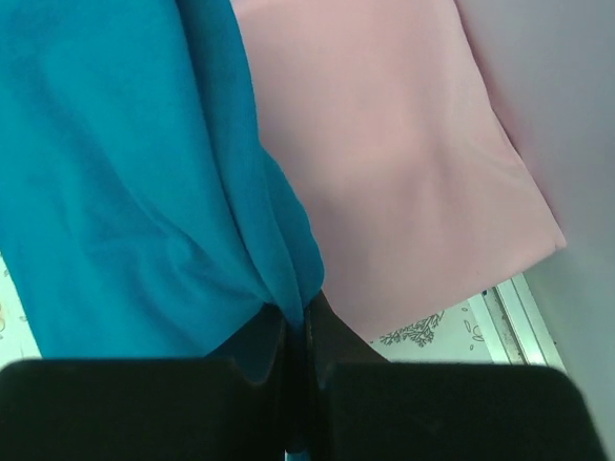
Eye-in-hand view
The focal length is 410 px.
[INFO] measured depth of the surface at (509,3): 0.17 meters
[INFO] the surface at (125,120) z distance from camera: 0.14 meters
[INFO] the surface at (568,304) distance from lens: 0.21 meters
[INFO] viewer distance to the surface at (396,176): 0.21 meters
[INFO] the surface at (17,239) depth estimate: 0.20 meters
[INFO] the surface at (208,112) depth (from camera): 0.13 meters
